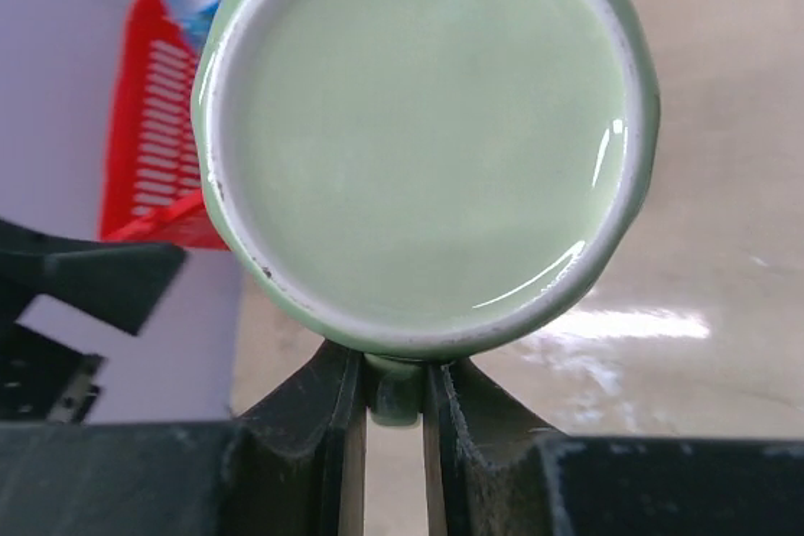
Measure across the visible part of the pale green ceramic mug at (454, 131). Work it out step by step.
True span: about 7.6 cm
Edges: (195, 131), (656, 131)
Span in pixels = 656 - 195 = 461 px
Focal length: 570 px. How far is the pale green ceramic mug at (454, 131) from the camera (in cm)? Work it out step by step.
Distance from the camera = focal length * true span / span in pixels = 570 * 7.6 / 461 = 9.4 cm
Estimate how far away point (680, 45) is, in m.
0.450
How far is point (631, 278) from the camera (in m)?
0.445
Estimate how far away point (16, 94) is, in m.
0.691
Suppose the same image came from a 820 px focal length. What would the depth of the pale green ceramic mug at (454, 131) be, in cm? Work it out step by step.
Distance from the camera = focal length * true span / span in pixels = 820 * 7.6 / 461 = 13.5 cm
